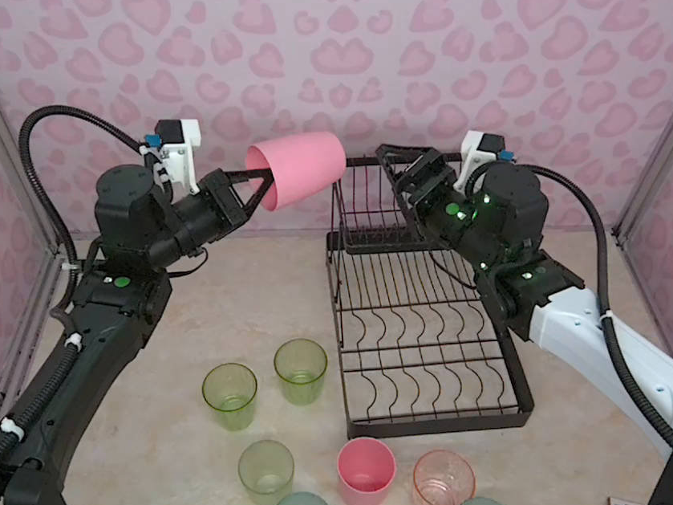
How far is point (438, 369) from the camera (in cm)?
100.7
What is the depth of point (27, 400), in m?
0.492
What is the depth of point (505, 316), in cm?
62.2
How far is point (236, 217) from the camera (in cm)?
66.2
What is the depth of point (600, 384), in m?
0.556
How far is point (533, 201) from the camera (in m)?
0.594
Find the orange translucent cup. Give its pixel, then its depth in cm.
(443, 479), 89.6 cm
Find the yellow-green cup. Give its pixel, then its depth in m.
(265, 474), 0.898 m
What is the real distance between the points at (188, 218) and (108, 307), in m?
0.141
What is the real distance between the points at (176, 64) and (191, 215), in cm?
43.4
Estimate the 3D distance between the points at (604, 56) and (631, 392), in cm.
71.5
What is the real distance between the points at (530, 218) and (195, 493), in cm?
61.7
